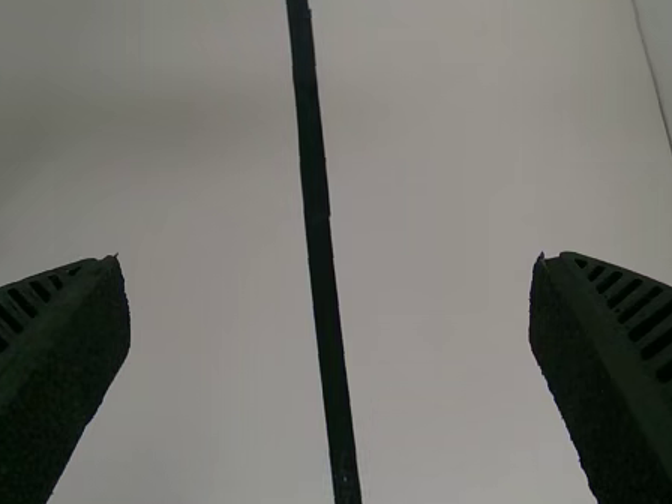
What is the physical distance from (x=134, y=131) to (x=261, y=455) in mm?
247

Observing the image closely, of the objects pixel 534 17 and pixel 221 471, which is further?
pixel 534 17

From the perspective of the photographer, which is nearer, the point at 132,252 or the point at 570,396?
the point at 570,396

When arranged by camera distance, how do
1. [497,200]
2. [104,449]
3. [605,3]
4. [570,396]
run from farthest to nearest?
[605,3]
[497,200]
[104,449]
[570,396]

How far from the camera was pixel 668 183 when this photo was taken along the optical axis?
0.479 m

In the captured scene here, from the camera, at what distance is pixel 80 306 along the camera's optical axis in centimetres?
9.9

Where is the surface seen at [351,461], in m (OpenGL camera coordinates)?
(0.011, -0.140, -0.398)

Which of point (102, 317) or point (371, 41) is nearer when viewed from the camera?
point (102, 317)

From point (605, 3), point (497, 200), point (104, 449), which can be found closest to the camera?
point (104, 449)

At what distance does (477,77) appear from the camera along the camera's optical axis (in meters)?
0.482

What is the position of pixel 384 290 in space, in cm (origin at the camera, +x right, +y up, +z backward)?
(3.6, -2.8, -42.9)

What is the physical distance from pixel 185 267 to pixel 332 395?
13.5cm

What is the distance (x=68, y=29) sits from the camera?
1.482 ft

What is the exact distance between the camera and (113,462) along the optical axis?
0.383 m

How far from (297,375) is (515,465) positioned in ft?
0.540

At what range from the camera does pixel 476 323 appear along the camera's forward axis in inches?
16.97

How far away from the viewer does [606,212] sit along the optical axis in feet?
1.528

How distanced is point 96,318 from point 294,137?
360mm

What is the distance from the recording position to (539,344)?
4.37 inches

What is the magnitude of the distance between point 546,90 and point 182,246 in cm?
32.3

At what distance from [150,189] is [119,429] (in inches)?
6.44

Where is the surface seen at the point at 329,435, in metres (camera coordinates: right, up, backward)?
(-0.004, -0.123, -0.401)

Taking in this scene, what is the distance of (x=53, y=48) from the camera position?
447mm
